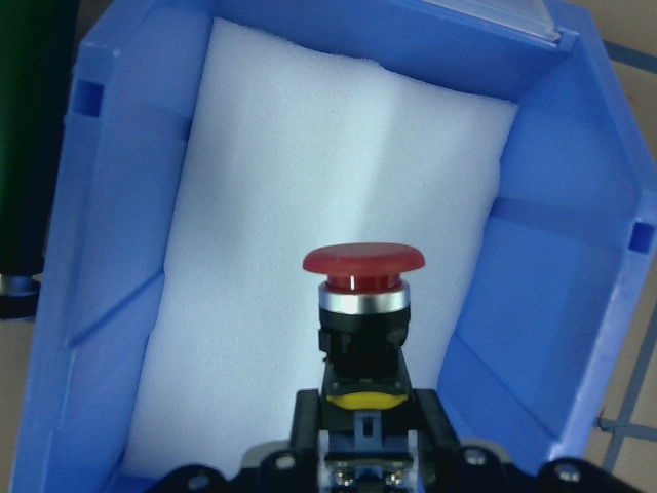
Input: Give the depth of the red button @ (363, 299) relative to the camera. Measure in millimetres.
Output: The z-distance from the camera to the red button @ (363, 299) is 154 mm.
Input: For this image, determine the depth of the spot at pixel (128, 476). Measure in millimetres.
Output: The distance between the lens and the spot at pixel (128, 476) is 274 mm.
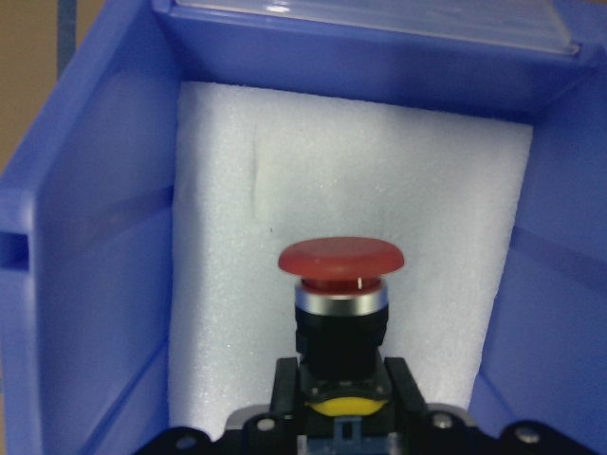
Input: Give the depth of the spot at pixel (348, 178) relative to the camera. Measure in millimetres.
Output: The z-distance from the camera to the spot at pixel (348, 178) is 219 mm.
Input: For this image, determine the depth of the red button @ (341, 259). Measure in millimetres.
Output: The distance between the lens and the red button @ (341, 259) is 139 mm.
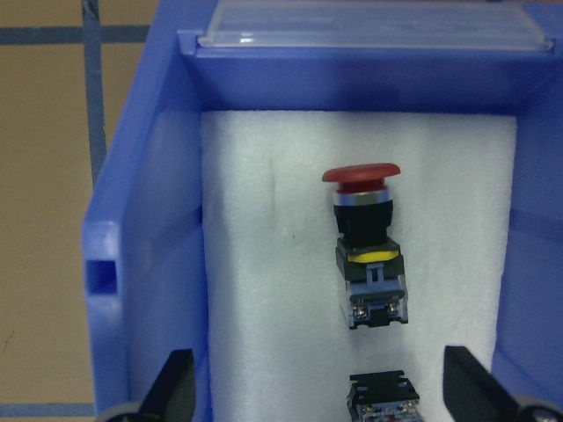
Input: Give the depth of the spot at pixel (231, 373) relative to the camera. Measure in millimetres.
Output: The z-distance from the camera to the spot at pixel (231, 373) is 238 mm.
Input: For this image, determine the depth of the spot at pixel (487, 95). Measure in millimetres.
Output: The distance between the lens and the spot at pixel (487, 95) is 211 mm.
